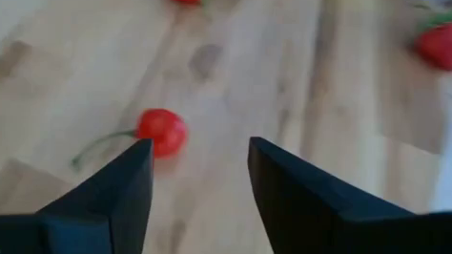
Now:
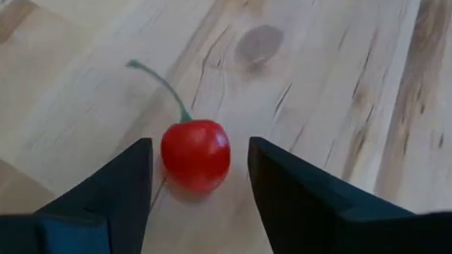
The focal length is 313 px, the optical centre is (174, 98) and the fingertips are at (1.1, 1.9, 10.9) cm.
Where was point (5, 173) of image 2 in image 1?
[24, 170]
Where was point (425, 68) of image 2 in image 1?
[325, 62]
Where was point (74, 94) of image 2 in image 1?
[69, 108]
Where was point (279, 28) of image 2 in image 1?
[219, 45]
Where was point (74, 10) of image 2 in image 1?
[60, 47]
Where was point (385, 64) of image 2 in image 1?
[297, 62]
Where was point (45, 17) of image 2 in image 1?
[37, 55]
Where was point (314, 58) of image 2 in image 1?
[246, 64]
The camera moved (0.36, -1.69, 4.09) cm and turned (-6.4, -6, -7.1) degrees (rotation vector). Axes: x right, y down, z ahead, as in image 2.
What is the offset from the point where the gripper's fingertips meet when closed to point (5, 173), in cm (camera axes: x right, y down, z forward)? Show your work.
In image 1: (24, 170)
Lens distortion: small
Corrected for the turn = (24, 170) rotated by (6.4, 6, 7.1) degrees = (59, 116)
Parallax in y = 116 - 173 = -57 px
Pixels from centre = 116 - 98 = 18 px
Depth = (focal length × move down - pixels from centre × move ahead) / parallax = (313 × (-1.69) - 18 × 4.09) / (-57) = (-528.97 - 73.62) / (-57) = -602.59 / (-57) = 10.6 cm
Right of the camera = (x - centre x) × depth / focal length = (5 - 174) × 10.6 / 313 = -5.7 cm
Down from the camera = (y - centre y) × depth / focal length = (173 - 98) × 10.6 / 313 = 2.5 cm
Offset = (right, down, depth) - fingertips = (-5.7, 2.5, 10.6) - (1.1, 1.9, 10.9) = (-6.8, 0.6, -0.3) cm
If I closed now, would that point be between the fingertips? no
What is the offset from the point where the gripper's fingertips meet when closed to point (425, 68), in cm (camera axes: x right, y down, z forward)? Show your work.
In image 1: (325, 62)
Lens distortion: small
Corrected for the turn = (325, 62) rotated by (6.4, 6, 7.1) degrees = (377, 45)
Parallax in x = 377 - 425 = -48 px
Pixels from centre = 377 - 174 = 203 px
Depth = (focal length × move right - pixels from centre × move ahead) / parallax = (313 × 0.36 - 203 × 4.09) / (-48) = (112.68 - 830.27) / (-48) = -717.59 / (-48) = 14.9 cm
Right of the camera ≈ 12.1 cm
Down from the camera ≈ -1.5 cm
Offset = (right, down, depth) - fingertips = (12.1, -1.5, 14.9) - (1.1, 1.9, 10.9) = (11.0, -3.4, 4.0) cm
If I closed now, would that point be between the fingertips? no
